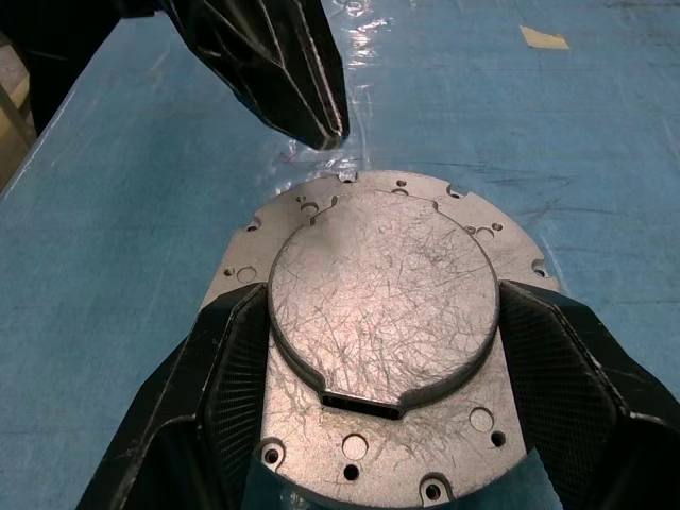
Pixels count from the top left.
Compute the norm of the vector from the lid at (388, 278) to the point at (443, 90).
Options: 16.5 cm | 32.8 cm
Answer: 16.5 cm
Which is nearer to the camera, would you say: the point at (177, 320) or the point at (580, 412)?
Options: the point at (177, 320) | the point at (580, 412)
Answer: the point at (580, 412)
Between the point at (177, 320) and the point at (595, 250), how far is it?
Options: 8.2 cm | 4.2 cm | 15.7 cm
Answer: 15.7 cm
Let me know the depth of the lid at (388, 278).
Options: 9.9 cm | 5.8 cm
Answer: 9.9 cm
What's the spatial distance between the point at (312, 197) and the point at (441, 372)?
Options: 6.3 cm | 3.6 cm
Answer: 6.3 cm
From where the camera is, is the point at (345, 376) the more distant one compared to the point at (312, 197)?
Options: No | Yes
Answer: No
How far apart, point to point, are the point at (345, 376) and the point at (580, 412)?
Options: 41.2 cm | 4.1 cm | 19.2 cm | 8.9 cm
Answer: 4.1 cm
